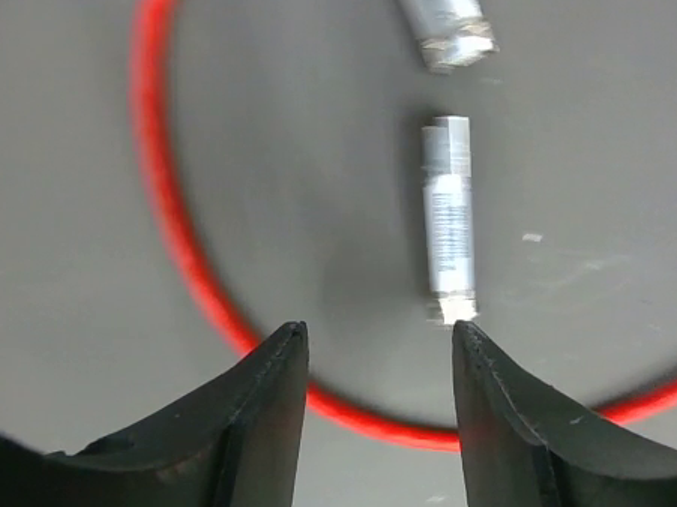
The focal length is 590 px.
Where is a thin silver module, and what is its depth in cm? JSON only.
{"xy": [448, 203], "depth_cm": 15.3}
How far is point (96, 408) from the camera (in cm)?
17.2
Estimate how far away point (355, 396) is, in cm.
17.9
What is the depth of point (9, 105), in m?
0.144
